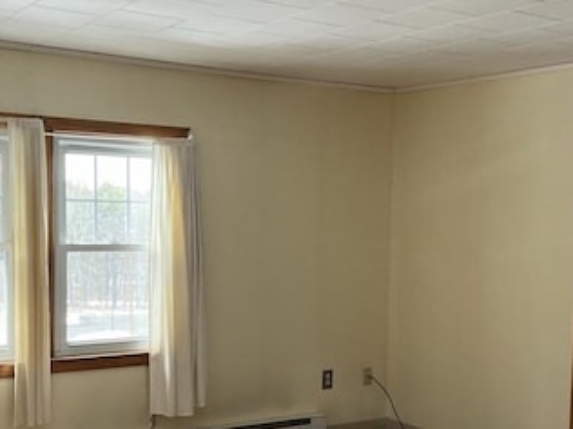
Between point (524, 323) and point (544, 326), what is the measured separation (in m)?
0.15

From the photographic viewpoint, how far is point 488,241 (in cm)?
532

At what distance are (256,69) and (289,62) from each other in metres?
0.30

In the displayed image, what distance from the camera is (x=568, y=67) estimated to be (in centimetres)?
488

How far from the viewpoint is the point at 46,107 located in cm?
462

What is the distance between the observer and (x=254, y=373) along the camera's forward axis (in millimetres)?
5392

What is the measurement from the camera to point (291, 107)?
5579 millimetres

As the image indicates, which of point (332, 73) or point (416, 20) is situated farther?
point (332, 73)

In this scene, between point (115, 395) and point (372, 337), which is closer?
point (115, 395)

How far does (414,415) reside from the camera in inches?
229

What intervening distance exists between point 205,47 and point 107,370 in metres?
1.88

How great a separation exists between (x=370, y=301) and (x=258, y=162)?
4.31ft

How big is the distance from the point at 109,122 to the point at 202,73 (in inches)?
27.5

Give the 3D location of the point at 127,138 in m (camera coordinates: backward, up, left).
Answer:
(-4.89, 0.43, 0.91)

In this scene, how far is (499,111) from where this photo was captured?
5.28 meters

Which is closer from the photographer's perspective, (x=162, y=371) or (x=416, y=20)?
(x=416, y=20)

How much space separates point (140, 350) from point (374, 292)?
1.81 metres

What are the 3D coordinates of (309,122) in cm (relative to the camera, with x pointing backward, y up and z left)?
(-565, 60, -14)

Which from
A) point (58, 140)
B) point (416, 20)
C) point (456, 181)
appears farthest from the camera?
point (456, 181)

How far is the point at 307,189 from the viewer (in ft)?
18.5

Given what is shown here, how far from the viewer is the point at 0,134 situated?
177 inches

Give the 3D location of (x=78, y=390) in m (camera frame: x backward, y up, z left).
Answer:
(-4.70, -0.99, 1.17)

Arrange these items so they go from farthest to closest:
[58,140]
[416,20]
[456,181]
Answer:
[456,181] > [58,140] > [416,20]
